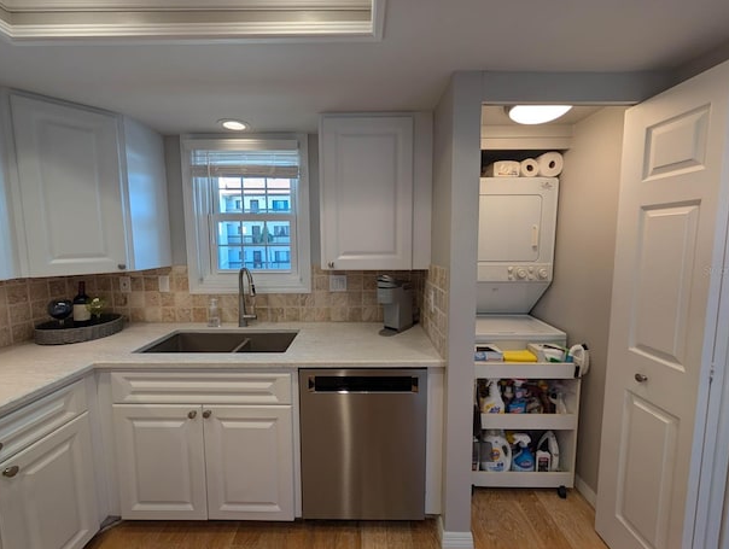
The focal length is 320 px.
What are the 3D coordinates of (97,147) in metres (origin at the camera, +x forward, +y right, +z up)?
(1.66, -1.39, 0.66)

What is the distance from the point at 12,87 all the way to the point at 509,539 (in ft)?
10.3

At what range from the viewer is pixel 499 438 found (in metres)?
1.89

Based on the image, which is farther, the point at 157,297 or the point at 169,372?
the point at 157,297

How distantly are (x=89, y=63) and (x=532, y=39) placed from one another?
1.62 m

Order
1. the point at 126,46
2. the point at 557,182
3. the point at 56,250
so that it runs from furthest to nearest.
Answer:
the point at 557,182, the point at 56,250, the point at 126,46

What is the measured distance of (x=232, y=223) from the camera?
2224mm

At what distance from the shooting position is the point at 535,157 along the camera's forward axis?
6.92 ft

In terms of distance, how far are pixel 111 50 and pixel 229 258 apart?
1324mm

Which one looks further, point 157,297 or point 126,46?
point 157,297

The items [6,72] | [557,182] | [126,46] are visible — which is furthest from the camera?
[557,182]

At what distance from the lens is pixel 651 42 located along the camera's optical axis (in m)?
1.12

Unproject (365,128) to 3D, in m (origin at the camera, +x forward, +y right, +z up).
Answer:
(1.75, 0.00, 0.80)

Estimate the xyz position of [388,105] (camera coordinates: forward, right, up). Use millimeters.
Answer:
(1652, 121, 871)

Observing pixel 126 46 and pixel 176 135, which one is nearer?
pixel 126 46

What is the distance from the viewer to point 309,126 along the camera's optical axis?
198 centimetres

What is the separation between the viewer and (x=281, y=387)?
5.06ft

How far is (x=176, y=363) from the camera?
4.94 ft

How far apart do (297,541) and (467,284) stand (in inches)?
58.9

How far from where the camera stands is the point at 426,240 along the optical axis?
6.05 feet

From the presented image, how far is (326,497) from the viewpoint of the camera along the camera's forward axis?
1608 mm

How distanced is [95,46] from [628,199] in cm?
213

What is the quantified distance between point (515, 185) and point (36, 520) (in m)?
2.76
